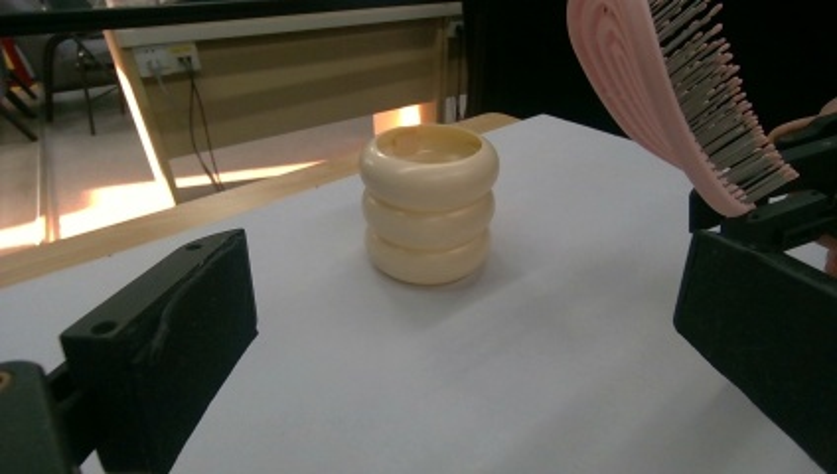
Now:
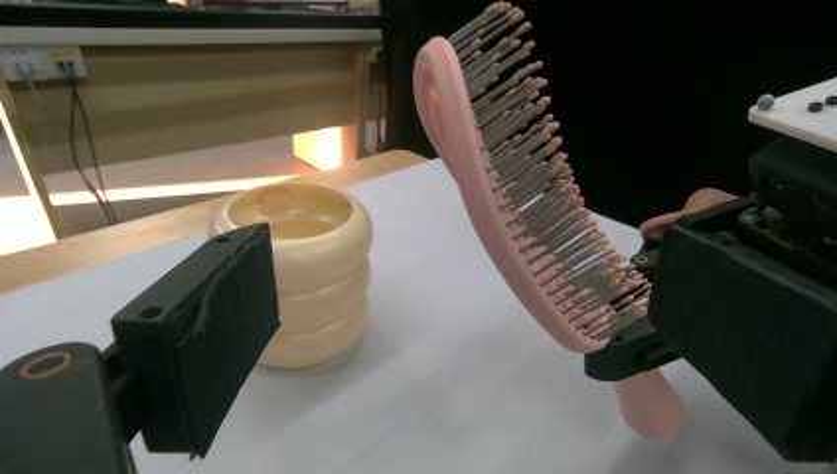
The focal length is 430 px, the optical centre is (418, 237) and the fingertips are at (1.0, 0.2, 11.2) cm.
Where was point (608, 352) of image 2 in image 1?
[746, 229]
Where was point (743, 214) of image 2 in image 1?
out of view
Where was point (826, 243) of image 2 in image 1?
out of view
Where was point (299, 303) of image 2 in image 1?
[431, 223]
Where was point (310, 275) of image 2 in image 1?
[444, 198]
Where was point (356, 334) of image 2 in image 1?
[479, 260]
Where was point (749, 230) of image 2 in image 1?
out of view
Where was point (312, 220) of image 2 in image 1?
[440, 158]
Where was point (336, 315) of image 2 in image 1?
[464, 238]
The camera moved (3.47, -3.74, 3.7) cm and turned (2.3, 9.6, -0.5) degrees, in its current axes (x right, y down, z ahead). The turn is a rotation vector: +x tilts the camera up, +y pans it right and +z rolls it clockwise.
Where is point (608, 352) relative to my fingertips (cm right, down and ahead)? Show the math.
Same point in image 1: (746, 229)
Lens distortion: small
With the camera's turn undone = (746, 229) rotated by (-2.3, -9.6, 0.5) degrees = (644, 249)
Shift in y = 249 - 352 = -103 px
Pixels from centre = 249 - 237 = 12 px
Depth = (focal length * move down - pixels from centre * move ahead) / shift = (430 * (-3.74) - 12 * 3.7) / (-103) = (-1608.2 - 44.4) / (-103) = -1652.6 / (-103) = 16.0 cm
Right of the camera = (x - centre x) * depth / focal length = (608 - 418) * 16.0 / 430 = 7.1 cm
Down from the camera = (y - centre y) * depth / focal length = (352 - 237) * 16.0 / 430 = 4.3 cm
Offset = (right, down, depth) - fingertips = (7.1, 4.3, 16.0) - (1.0, 0.2, 11.2) = (6.1, 4.1, 4.8) cm
If I closed now, would that point be between the fingertips? no
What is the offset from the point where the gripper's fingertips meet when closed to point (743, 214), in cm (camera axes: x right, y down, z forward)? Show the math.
Same point in image 1: out of view, so can't triangulate
Estimated depth ~ 19.5 cm
Right of the camera ~ 14.9 cm
Down from the camera ~ -1.1 cm
Offset = (right, down, depth) - fingertips = (14.9, -1.1, 19.5) - (1.0, 0.2, 11.2) = (13.9, -1.3, 8.3) cm
If I closed now, would that point be between the fingertips? no
